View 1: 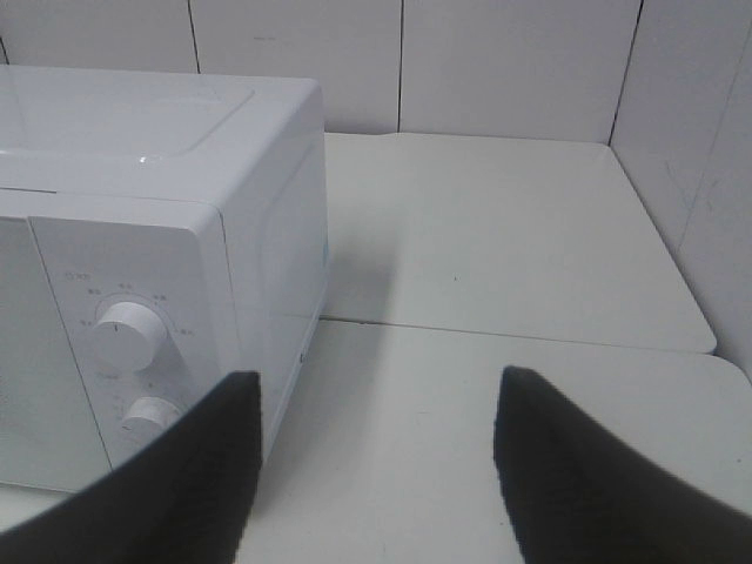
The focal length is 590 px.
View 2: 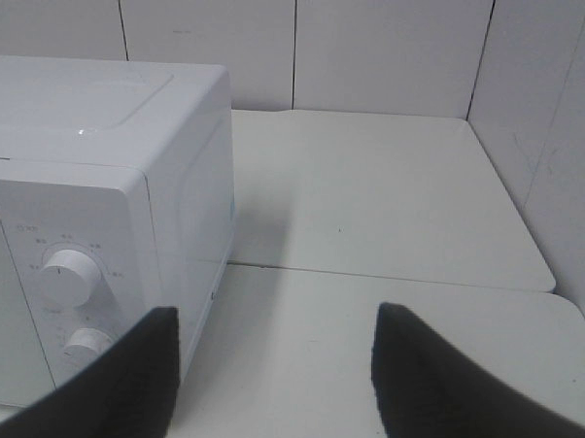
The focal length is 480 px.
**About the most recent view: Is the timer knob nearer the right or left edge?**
Left.

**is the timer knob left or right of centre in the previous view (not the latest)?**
Left.

